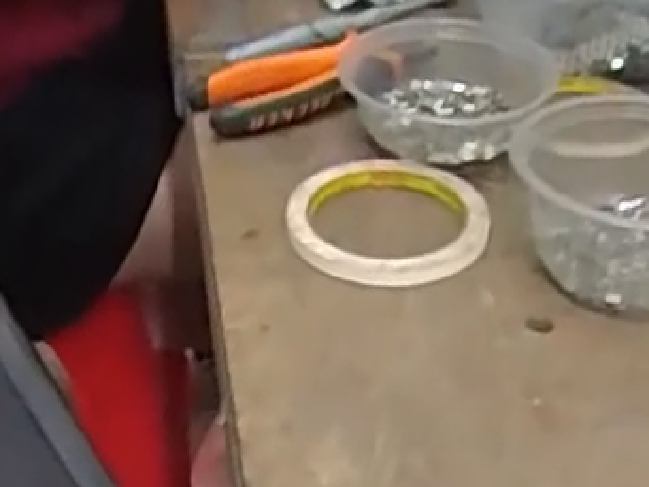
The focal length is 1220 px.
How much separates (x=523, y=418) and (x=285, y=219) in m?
0.168

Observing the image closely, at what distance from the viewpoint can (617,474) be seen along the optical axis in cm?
46.1

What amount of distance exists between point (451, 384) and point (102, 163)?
0.506m

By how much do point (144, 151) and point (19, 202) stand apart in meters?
0.116

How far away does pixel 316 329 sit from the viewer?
21.06 inches

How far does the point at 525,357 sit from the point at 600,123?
0.513 ft

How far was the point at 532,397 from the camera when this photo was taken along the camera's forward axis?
0.497 m

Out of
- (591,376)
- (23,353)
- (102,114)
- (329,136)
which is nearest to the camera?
(591,376)

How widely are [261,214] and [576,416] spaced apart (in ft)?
0.633

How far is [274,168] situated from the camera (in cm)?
64.5

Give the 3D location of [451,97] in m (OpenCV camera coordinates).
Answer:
(0.070, -0.080, 0.666)

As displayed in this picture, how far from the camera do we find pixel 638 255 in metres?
0.552

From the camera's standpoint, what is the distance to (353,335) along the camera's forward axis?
0.531 metres

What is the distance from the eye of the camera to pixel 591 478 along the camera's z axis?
1.514 ft

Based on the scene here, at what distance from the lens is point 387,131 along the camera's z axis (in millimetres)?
642

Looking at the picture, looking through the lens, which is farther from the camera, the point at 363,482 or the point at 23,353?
the point at 23,353

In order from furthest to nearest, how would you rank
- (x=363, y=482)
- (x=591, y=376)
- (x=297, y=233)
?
1. (x=297, y=233)
2. (x=591, y=376)
3. (x=363, y=482)

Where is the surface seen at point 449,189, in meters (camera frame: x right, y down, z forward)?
(0.063, -0.027, 0.614)

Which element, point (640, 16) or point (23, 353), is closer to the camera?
point (640, 16)

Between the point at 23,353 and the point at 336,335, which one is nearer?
the point at 336,335

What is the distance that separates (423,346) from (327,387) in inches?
1.88

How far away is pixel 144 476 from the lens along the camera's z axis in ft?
4.184

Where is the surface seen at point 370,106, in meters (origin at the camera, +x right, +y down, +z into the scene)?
(0.024, -0.072, 0.643)
